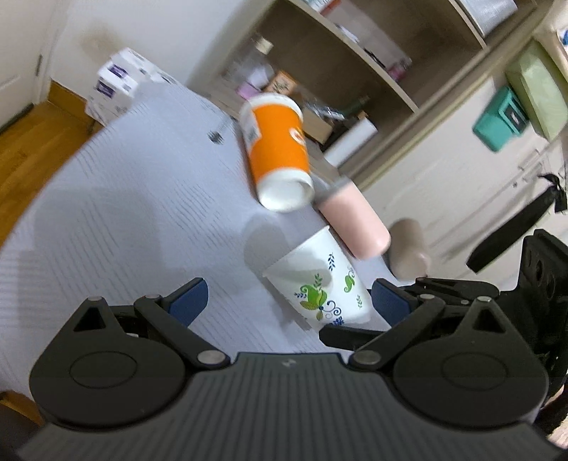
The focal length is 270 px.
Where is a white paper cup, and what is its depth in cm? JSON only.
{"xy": [316, 277], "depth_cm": 17.4}
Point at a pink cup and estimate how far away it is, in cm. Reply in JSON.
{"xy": [346, 209], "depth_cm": 34.6}
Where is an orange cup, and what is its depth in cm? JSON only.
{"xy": [271, 119], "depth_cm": 29.9}
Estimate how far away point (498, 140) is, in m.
0.540
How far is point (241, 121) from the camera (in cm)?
33.0
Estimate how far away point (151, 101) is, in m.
0.268
